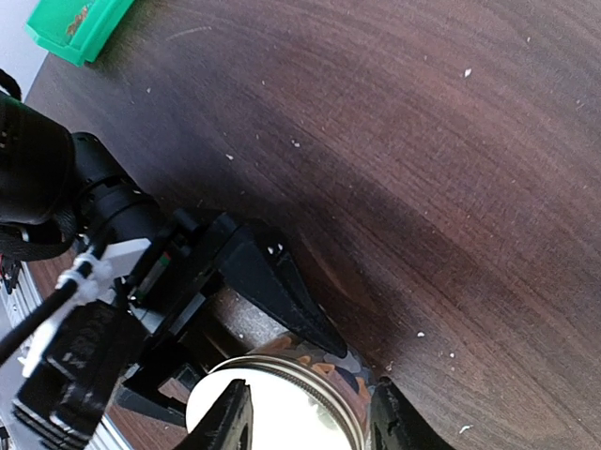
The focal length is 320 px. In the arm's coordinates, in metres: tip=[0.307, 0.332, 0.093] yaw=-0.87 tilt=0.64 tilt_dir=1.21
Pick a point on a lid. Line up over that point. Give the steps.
Lid: at (299, 416)
Spot straight below the gripper: (360, 339)
Gap right in the picture ≈ -0.010 m
Gap up in the picture ≈ -0.018 m
Picture right, in the arm's axes = (cos(yaw), sin(yaw)) = (cos(-0.87), sin(-0.87)) = (0.645, -0.764)
Picture up, in the arm's axes = (-sin(yaw), cos(yaw)) = (0.764, 0.645)
Move = gap right · picture right + gap up · picture up = -0.010 · (0.645, -0.764) + (-0.018) · (0.764, 0.645) = (-0.020, -0.004) m
New position = tip + move = (0.307, 0.332) + (-0.020, -0.004) = (0.287, 0.328) m
Distance to move = √((-0.020)² + (-0.004)²) = 0.02040 m
Already lined up (within 0.02 m)? 0.02040 ≥ 0.02, so no
